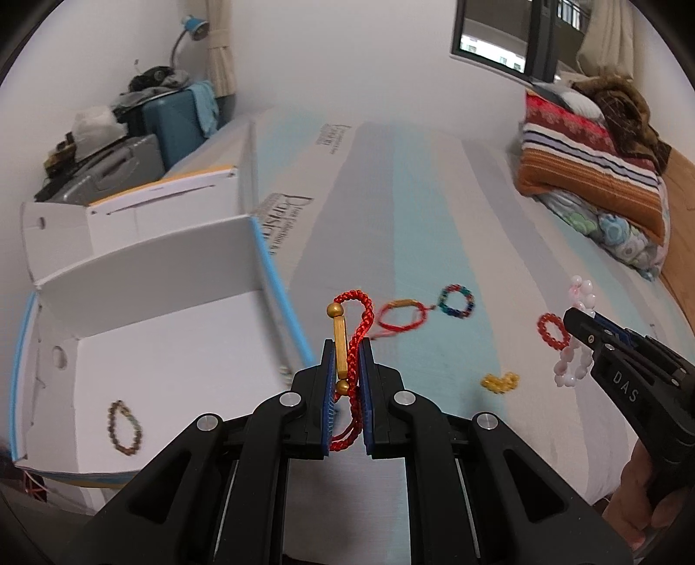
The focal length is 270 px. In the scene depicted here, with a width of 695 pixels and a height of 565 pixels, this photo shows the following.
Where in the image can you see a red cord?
(354, 343)

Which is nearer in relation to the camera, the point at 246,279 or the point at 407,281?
the point at 246,279

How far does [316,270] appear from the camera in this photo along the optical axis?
40.4cm

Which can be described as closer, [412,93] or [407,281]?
[407,281]

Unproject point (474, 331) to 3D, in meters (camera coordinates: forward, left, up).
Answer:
(0.346, -0.184, -0.066)

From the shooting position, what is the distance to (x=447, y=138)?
38.84 inches

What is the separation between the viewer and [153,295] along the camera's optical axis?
282mm

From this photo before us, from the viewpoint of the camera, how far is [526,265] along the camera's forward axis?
18.88 inches

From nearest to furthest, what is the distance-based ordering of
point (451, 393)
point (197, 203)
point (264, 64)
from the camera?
point (451, 393) < point (197, 203) < point (264, 64)

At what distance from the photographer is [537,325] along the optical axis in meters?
0.360

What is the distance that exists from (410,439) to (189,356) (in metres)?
0.302

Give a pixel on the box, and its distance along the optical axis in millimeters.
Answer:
[165, 348], 278 millimeters

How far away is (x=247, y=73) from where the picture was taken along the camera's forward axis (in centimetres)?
88.4

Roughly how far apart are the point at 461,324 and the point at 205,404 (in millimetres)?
346

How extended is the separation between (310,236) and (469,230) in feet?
1.158

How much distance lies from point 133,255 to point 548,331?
61.1cm

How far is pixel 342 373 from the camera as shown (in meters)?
0.109

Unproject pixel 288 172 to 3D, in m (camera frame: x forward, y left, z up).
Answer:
(0.669, 0.154, 0.306)

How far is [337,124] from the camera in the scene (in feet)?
3.126
